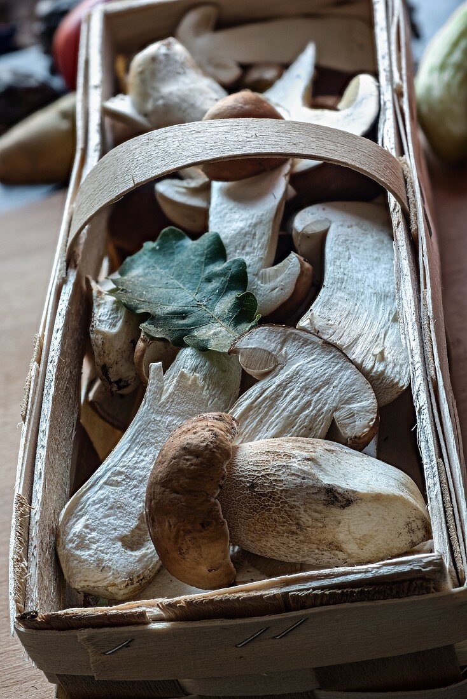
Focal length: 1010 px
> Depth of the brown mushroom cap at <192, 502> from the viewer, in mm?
439 millimeters
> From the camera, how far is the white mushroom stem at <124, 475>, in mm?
499 millimeters
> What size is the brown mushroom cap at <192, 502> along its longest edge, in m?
0.07 meters
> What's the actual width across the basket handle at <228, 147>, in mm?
21 millimeters
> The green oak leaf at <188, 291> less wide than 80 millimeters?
yes
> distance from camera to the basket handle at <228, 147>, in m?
0.53 meters
